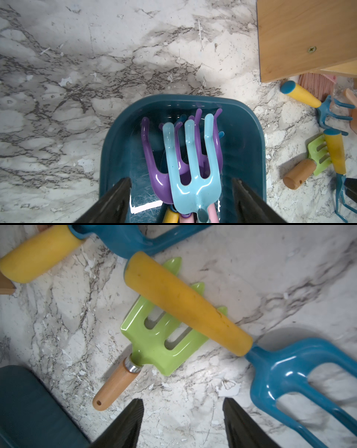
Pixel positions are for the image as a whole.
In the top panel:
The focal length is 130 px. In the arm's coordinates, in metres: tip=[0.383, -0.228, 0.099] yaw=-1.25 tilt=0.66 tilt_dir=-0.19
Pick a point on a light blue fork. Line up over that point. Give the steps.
Light blue fork: at (192, 173)
Spot straight below the gripper: (172, 174)
Error right in the picture ≈ 0.020 m
Error up in the picture ≈ 0.000 m
Picture right, in the arm's axes = (cos(yaw), sin(yaw)) = (cos(-1.25), sin(-1.25)) = (0.315, -0.949)
Picture up, in the arm's axes = (-sin(yaw), cos(yaw)) = (0.949, 0.315)
Move = error right * picture right + error up * picture up = 0.020 * (0.315, -0.949) + 0.000 * (0.949, 0.315) = (0.006, -0.019) m
New position = tip + move = (0.383, -0.228) + (0.006, -0.019) = (0.389, -0.247) m
Distance to move = sqrt(0.006^2 + (-0.019)^2) = 0.01992 m
Lined up already (within 0.02 m)? 0.01992 < 0.02, so yes
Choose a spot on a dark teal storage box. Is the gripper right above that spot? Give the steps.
Dark teal storage box: at (248, 147)
Spot straight below the gripper: (172, 174)
Error right in the picture ≈ 0.104 m
Error up in the picture ≈ 0.017 m
Picture right, in the arm's axes = (cos(yaw), sin(yaw)) = (cos(-1.25), sin(-1.25)) = (0.315, -0.949)
Picture up, in the arm's axes = (-sin(yaw), cos(yaw)) = (0.949, 0.315)
Move = error right * picture right + error up * picture up = 0.104 * (0.315, -0.949) + 0.017 * (0.949, 0.315) = (0.049, -0.093) m
New position = tip + move = (0.383, -0.228) + (0.049, -0.093) = (0.432, -0.321) m
Distance to move = sqrt(0.049^2 + (-0.093)^2) = 0.105 m
Lined up (within 0.02 m)? 0.105 >= 0.02, so no
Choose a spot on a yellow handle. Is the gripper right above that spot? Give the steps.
Yellow handle: at (301, 95)
Spot straight below the gripper: (172, 174)
Error right in the picture ≈ 0.269 m
Error up in the picture ≈ 0.096 m
Picture right, in the arm's axes = (cos(yaw), sin(yaw)) = (cos(-1.25), sin(-1.25)) = (0.315, -0.949)
Picture up, in the arm's axes = (-sin(yaw), cos(yaw)) = (0.949, 0.315)
Move = error right * picture right + error up * picture up = 0.269 * (0.315, -0.949) + 0.096 * (0.949, 0.315) = (0.176, -0.225) m
New position = tip + move = (0.383, -0.228) + (0.176, -0.225) = (0.559, -0.453) m
Distance to move = sqrt(0.176^2 + (-0.225)^2) = 0.286 m
Lined up (within 0.02 m)? 0.286 >= 0.02, so no
